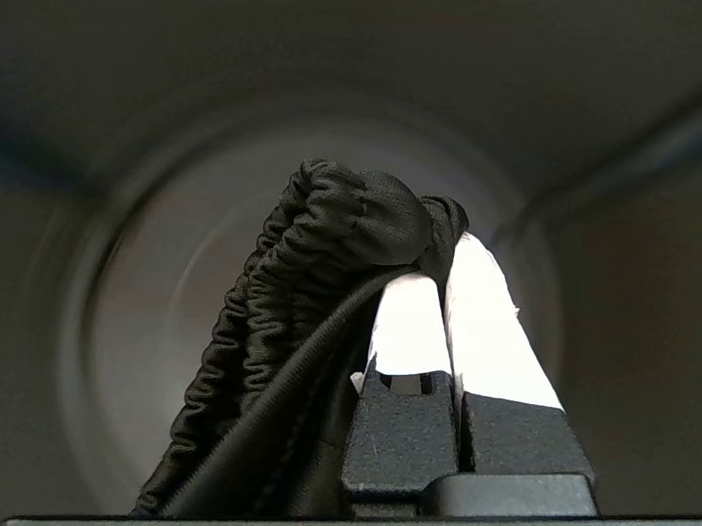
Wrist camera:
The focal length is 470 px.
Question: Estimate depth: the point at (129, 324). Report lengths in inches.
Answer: 26

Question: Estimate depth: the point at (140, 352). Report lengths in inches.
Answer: 26

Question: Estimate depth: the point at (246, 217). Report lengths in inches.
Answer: 28

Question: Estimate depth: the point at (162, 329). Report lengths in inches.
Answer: 27

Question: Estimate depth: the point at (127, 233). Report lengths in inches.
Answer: 27

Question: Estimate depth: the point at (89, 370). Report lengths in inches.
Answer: 25

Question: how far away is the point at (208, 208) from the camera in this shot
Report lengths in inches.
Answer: 27

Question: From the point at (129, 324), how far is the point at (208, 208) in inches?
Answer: 7

